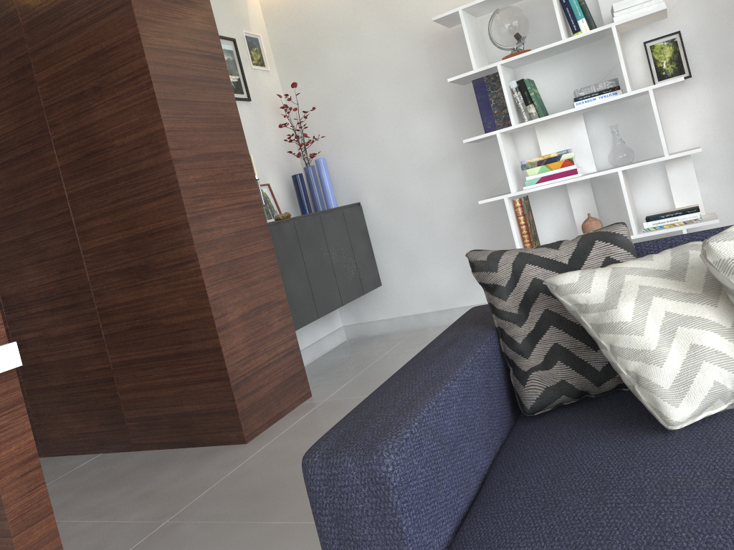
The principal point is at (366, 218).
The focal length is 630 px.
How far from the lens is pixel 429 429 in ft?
3.54

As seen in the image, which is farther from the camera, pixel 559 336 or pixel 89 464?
pixel 89 464

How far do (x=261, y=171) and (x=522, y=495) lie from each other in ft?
10.4

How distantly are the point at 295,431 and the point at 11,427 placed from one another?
1417 millimetres

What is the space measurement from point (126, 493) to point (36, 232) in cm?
141

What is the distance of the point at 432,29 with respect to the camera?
391 cm

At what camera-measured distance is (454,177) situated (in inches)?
156

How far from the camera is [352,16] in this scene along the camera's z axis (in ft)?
13.6

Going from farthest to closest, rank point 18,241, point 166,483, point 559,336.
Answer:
point 18,241 > point 166,483 > point 559,336

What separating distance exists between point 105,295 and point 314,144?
1.85 metres

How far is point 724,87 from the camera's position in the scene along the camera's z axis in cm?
327

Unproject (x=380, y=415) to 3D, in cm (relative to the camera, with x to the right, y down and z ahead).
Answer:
(2, 34, 110)

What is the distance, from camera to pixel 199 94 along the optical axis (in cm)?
298

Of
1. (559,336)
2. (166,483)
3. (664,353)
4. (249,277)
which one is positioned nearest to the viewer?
(664,353)

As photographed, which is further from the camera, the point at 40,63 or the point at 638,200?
the point at 638,200

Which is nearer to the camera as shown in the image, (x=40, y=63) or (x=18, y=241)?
(x=40, y=63)

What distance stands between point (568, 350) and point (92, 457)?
2.66m

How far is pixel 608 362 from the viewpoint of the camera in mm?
1411

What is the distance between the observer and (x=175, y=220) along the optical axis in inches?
109

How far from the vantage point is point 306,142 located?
14.1ft

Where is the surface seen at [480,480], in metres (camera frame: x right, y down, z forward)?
(0.22, 0.51, 1.23)

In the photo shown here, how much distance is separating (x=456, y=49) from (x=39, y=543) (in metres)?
3.25

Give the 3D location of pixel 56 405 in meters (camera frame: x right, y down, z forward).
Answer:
(-1.60, 0.97, 3.27)
